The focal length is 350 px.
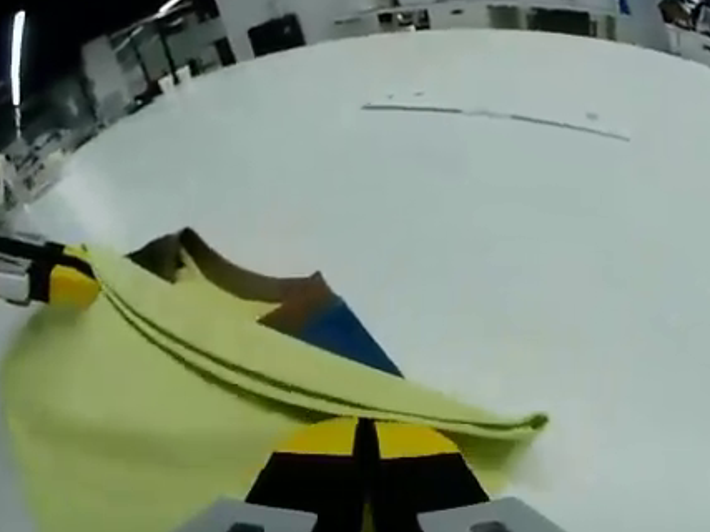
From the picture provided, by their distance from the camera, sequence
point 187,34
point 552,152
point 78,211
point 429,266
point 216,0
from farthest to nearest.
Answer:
1. point 187,34
2. point 216,0
3. point 78,211
4. point 552,152
5. point 429,266

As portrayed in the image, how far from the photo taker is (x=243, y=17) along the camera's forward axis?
8.008 feet

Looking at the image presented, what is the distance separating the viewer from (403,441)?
94 millimetres

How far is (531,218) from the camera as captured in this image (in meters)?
0.19

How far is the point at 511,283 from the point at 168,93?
1594mm

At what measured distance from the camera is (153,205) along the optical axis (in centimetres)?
34.7

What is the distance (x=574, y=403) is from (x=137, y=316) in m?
0.24

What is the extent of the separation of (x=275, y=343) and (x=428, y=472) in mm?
99

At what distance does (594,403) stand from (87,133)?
6047 millimetres

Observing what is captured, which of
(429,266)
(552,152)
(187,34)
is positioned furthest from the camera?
(187,34)

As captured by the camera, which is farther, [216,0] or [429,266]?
[216,0]

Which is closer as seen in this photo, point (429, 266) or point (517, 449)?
point (517, 449)

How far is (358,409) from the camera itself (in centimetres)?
12.2

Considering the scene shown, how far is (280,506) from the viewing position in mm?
65

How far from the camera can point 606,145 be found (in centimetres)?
22.4

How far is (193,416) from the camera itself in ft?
0.46

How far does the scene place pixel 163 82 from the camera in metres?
1.28

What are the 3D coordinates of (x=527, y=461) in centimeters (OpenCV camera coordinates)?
(6.1, 7.0, 10.0)

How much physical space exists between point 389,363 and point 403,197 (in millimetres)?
126

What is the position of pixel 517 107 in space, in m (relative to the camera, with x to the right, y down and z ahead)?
(0.164, -0.161, 0.304)

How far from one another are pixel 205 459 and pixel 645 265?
0.768 feet

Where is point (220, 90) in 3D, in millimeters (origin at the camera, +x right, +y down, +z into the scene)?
(-355, -457, 793)
